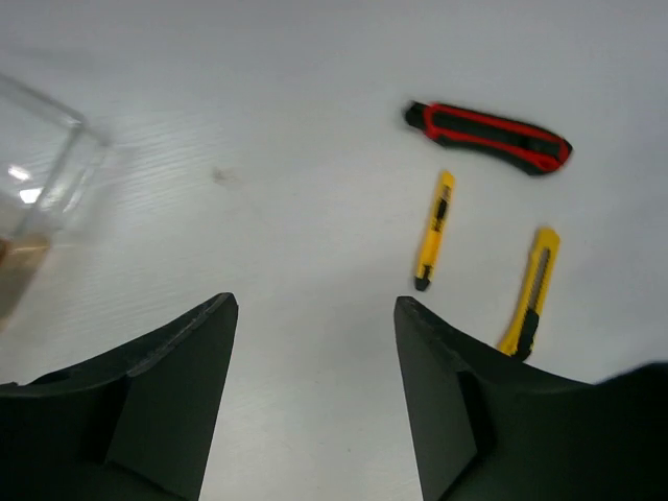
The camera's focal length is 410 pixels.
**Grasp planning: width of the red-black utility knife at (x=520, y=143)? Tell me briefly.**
The real width of the red-black utility knife at (x=520, y=143) is roughly 31 millimetres.

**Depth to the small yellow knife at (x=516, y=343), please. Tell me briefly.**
In this image, the depth of the small yellow knife at (x=516, y=343) is roughly 360 millimetres.

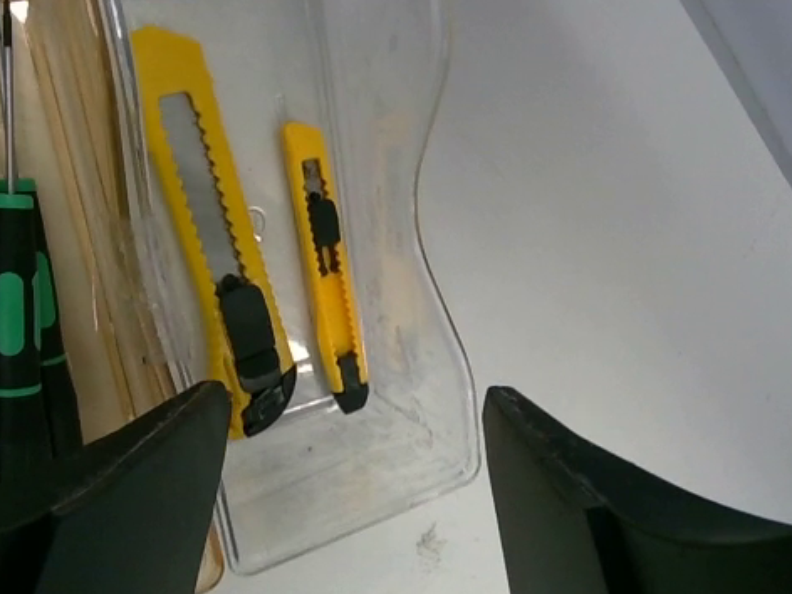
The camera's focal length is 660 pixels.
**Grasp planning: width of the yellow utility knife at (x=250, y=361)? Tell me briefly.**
The real width of the yellow utility knife at (x=250, y=361) is roughly 22 millimetres.

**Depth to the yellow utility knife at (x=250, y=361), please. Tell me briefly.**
In this image, the depth of the yellow utility knife at (x=250, y=361) is roughly 207 millimetres.

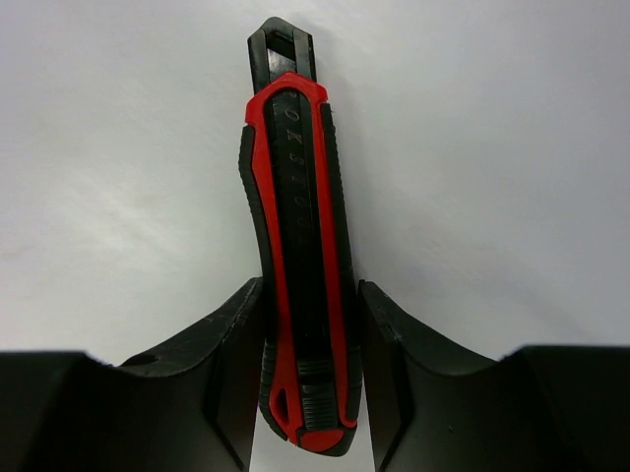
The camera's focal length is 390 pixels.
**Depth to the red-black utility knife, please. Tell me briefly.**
In this image, the depth of the red-black utility knife is roughly 126 millimetres.

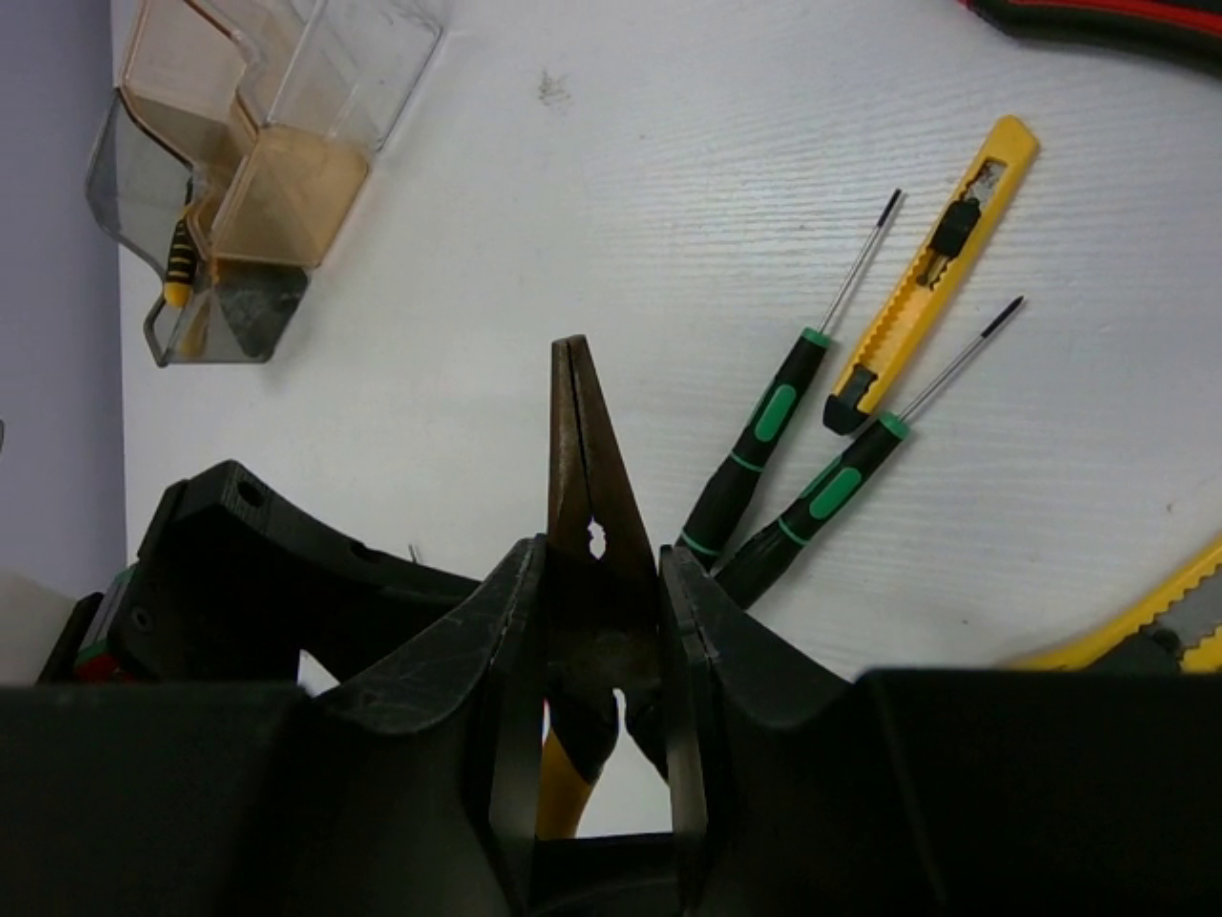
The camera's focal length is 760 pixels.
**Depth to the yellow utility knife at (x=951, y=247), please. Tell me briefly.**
In this image, the depth of the yellow utility knife at (x=951, y=247) is roughly 217 millimetres.

